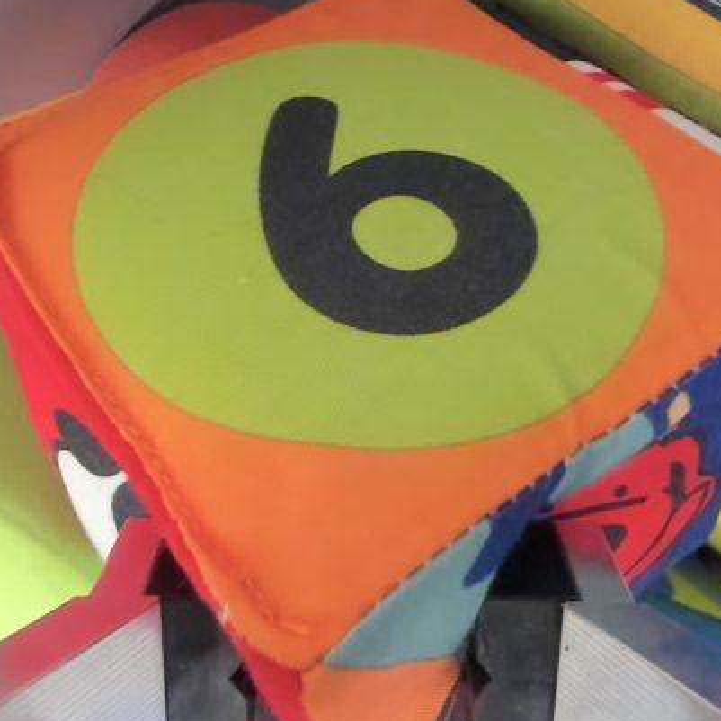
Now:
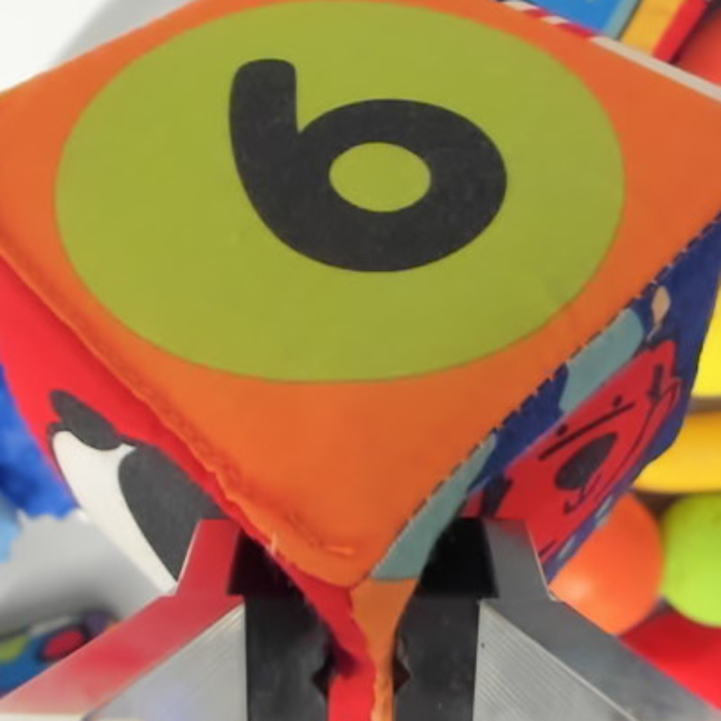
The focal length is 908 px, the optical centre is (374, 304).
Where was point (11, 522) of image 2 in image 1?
out of view
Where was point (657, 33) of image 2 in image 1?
out of view
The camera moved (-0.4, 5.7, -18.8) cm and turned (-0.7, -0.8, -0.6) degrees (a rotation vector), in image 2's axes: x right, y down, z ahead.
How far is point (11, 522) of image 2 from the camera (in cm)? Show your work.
In image 1: out of view, so can't triangulate
Estimated depth ≈ 35.1 cm
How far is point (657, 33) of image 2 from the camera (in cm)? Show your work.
In image 1: out of view, so can't triangulate
Estimated depth ≈ 31.7 cm
